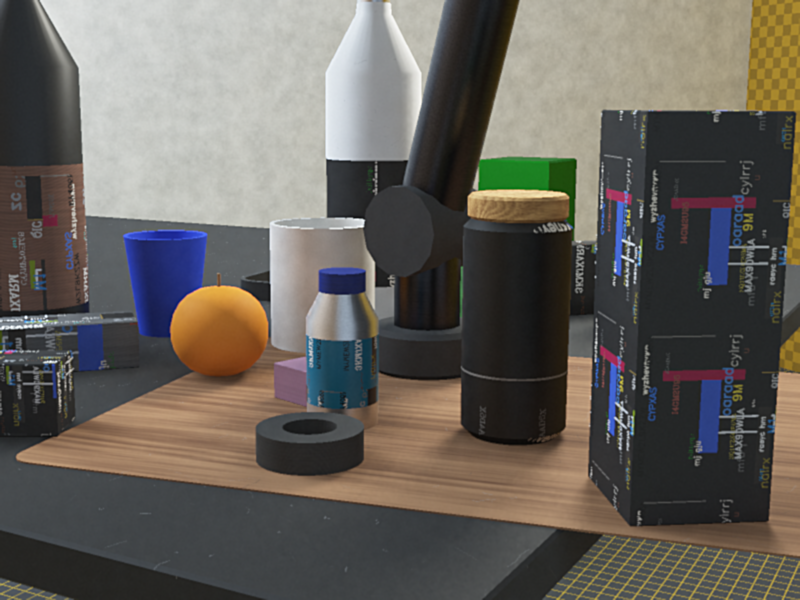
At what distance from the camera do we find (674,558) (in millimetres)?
2637

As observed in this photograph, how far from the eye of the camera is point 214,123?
11.915ft

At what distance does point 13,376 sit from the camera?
0.672m

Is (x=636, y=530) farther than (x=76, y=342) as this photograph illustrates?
No

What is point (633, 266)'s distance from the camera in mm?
527

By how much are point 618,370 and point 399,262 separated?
0.296 meters

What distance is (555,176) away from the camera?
94.82 inches

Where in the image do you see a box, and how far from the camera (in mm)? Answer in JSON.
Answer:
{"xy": [689, 312], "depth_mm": 523}

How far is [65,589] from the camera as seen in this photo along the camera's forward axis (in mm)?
523

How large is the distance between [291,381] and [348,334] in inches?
3.66

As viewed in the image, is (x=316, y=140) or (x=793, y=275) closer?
(x=793, y=275)

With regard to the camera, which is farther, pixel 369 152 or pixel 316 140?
pixel 316 140

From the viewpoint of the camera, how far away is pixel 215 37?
358.8cm

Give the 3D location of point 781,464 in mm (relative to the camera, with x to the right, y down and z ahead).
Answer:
(220, 95, 636)

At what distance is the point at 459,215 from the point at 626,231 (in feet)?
0.965

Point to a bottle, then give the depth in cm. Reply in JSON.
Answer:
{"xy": [343, 347], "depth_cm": 68.4}

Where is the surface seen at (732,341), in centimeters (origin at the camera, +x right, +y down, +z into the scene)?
(15.9, 2.0, 52.8)

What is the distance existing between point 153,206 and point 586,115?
1.736 meters

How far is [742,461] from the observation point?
1.770ft
